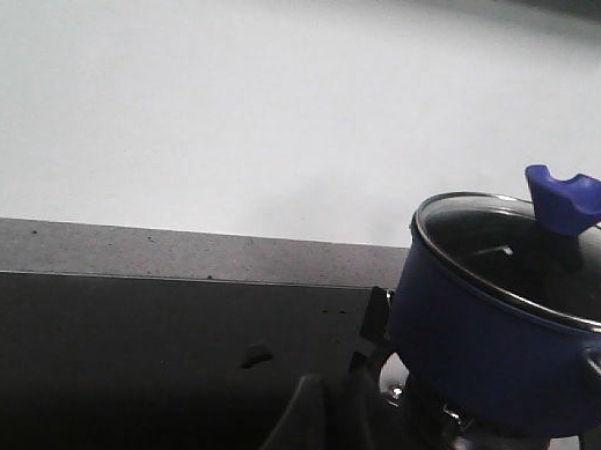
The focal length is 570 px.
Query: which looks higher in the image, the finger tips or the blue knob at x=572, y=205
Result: The blue knob at x=572, y=205
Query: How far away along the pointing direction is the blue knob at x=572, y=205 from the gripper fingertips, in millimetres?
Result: 208 millimetres
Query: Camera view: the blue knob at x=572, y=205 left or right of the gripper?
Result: Right
